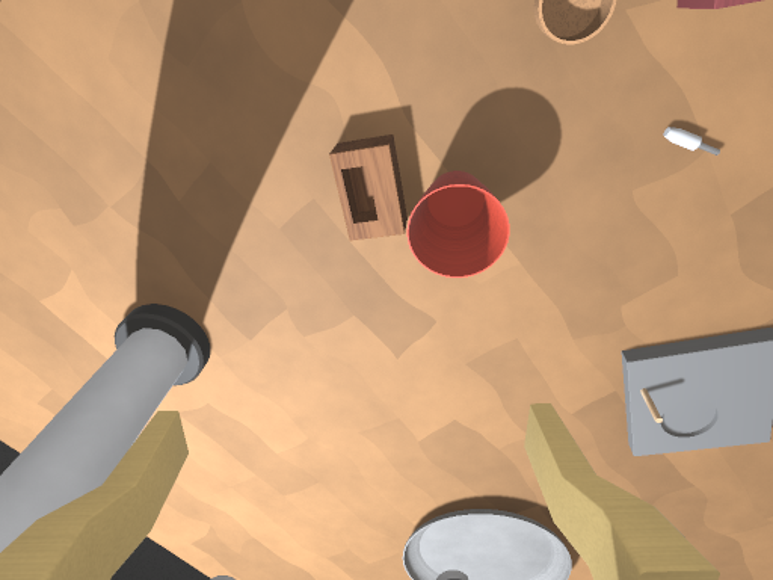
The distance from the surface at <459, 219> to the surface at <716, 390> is 11 inches.
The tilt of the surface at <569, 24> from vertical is 89 degrees.
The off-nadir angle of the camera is 32 degrees.
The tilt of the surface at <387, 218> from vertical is 90 degrees.
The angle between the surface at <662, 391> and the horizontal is 0 degrees.
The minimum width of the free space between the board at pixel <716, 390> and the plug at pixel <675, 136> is 7 inches.
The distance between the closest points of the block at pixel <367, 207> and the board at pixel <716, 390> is 9 inches.
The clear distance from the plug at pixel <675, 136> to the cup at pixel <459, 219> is 5 inches.
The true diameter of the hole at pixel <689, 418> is 2 inches.
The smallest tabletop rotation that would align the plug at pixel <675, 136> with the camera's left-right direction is 19 degrees.
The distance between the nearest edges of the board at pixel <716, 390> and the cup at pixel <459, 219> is 7 inches.
